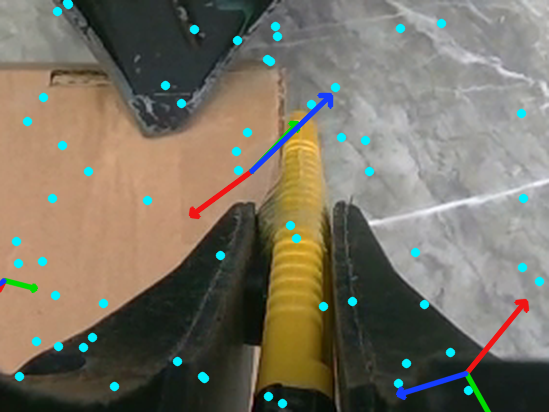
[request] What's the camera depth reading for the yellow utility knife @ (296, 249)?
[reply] Approx. 127 mm
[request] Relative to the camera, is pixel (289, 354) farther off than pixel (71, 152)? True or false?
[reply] False
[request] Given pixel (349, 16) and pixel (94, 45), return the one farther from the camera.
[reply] Pixel (349, 16)
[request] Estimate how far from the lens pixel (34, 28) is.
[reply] Approx. 263 mm
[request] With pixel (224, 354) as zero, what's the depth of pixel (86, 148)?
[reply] Approx. 124 mm
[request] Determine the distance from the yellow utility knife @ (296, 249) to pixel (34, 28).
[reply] Approx. 175 mm
